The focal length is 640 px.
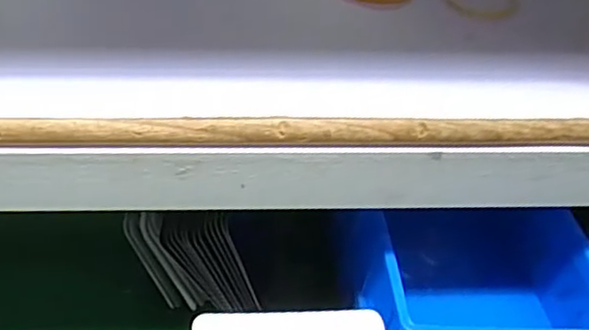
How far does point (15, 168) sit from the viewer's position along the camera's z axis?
0.290 metres

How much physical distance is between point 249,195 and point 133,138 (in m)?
0.069

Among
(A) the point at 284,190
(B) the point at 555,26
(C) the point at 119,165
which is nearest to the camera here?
(C) the point at 119,165

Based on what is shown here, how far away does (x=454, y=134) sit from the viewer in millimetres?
326

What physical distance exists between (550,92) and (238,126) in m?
0.217

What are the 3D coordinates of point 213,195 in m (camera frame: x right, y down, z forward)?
(-0.041, 0.015, 0.320)

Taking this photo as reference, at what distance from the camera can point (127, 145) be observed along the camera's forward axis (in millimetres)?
292

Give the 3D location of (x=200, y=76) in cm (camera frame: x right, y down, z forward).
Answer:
(-8.6, -7.9, 57.6)

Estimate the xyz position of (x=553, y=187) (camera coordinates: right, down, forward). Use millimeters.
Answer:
(135, 13, 368)

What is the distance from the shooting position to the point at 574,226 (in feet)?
1.449

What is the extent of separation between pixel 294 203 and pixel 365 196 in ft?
0.120

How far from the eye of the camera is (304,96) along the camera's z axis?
20.71 inches

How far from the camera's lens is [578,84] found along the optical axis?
41.5 centimetres

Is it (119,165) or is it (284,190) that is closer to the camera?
(119,165)

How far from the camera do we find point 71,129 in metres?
0.282

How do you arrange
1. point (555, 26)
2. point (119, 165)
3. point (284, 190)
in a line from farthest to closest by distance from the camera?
point (555, 26)
point (284, 190)
point (119, 165)

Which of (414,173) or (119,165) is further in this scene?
(414,173)

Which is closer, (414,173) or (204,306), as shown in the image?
(414,173)

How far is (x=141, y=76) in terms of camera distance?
0.589 m

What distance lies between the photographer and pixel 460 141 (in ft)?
1.073

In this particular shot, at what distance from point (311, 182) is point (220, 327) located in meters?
0.094

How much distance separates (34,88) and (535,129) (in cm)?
44.2

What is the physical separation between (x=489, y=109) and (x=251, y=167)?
191 millimetres
